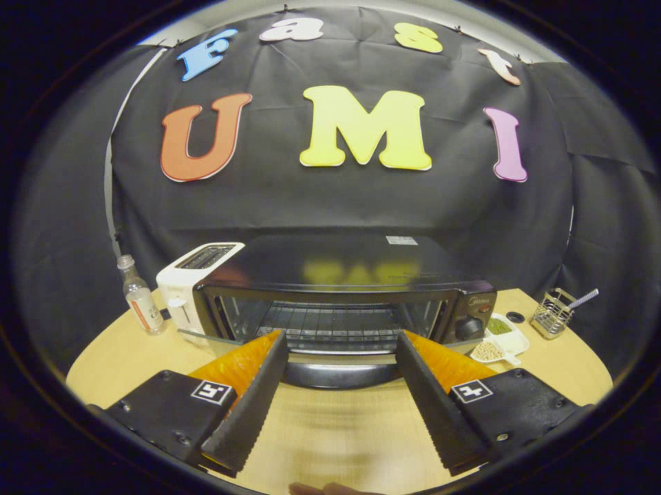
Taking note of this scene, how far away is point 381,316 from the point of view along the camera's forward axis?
388 millimetres

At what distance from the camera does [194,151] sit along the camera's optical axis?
48.8 centimetres

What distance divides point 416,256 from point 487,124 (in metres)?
0.630

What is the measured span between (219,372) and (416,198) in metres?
0.578

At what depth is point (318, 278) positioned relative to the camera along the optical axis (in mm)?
231

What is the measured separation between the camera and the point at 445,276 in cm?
22.7

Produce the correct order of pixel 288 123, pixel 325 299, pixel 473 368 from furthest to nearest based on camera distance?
pixel 288 123
pixel 325 299
pixel 473 368

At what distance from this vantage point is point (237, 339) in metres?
0.257

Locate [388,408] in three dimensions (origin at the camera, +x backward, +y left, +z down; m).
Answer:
(-0.220, -0.077, 0.261)

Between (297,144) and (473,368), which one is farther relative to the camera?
(297,144)

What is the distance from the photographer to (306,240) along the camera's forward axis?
0.374m

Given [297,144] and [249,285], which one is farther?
[297,144]

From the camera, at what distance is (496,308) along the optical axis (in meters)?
0.433

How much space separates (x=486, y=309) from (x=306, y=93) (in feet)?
2.221

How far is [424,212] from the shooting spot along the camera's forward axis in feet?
1.797

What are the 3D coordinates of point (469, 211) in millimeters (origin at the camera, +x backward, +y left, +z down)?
(-545, -403, -123)

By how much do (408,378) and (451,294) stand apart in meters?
0.126
